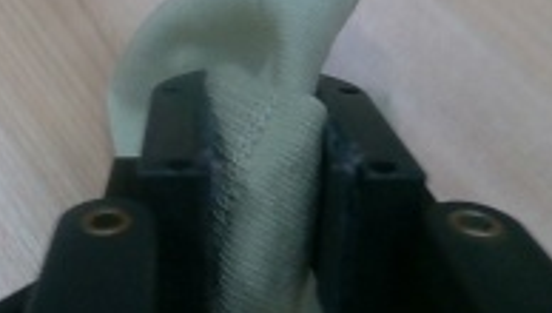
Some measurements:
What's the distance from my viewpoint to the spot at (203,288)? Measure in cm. The range from the camera to the spot at (203,288) is 8 centimeters.
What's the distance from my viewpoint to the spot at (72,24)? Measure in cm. The range from the camera to the spot at (72,24) is 13 centimeters.
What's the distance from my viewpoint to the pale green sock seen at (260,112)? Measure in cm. The range from the camera to the pale green sock seen at (260,112) is 9 centimeters.
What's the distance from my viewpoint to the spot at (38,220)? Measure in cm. The range from the camera to the spot at (38,220) is 12 centimeters.
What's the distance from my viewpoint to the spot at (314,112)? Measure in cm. The range from the camera to the spot at (314,112) is 9 centimeters.
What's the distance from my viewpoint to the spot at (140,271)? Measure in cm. The range from the camera to the spot at (140,271) is 6 centimeters.
